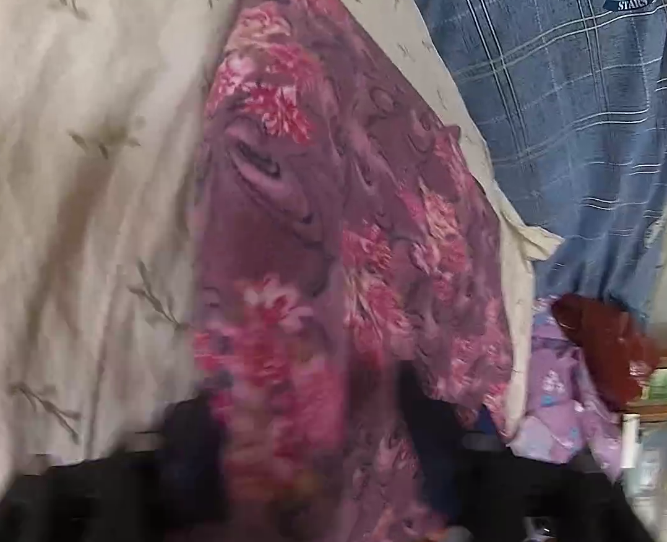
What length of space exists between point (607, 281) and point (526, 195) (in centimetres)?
43.6

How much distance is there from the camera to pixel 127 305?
0.10 m

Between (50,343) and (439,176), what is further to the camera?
(439,176)

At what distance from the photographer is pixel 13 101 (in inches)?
2.69

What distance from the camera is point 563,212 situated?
1.858 feet

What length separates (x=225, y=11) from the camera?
13.2 centimetres

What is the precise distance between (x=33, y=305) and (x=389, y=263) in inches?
5.32

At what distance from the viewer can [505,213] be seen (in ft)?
1.78

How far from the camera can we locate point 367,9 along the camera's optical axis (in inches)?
8.98

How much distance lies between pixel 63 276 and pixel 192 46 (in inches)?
3.72

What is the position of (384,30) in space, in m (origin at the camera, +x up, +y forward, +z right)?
(0.179, 0.244, 0.040)

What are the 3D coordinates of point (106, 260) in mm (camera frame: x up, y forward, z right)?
(3, 95, -64)

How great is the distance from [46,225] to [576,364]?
3.038 feet

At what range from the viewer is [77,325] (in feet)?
0.28

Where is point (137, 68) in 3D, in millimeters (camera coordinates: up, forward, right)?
(66, 100, -63)

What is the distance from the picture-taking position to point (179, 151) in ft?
0.38

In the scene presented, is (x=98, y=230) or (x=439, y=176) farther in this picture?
(x=439, y=176)

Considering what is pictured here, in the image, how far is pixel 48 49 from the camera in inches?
2.92

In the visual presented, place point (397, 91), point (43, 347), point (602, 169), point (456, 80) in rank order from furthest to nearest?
point (602, 169)
point (456, 80)
point (397, 91)
point (43, 347)

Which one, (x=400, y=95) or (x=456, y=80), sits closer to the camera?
(x=400, y=95)

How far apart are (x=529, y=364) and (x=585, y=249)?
24.8 centimetres

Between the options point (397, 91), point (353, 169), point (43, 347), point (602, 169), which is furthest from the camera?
point (602, 169)

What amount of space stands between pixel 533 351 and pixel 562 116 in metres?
0.44
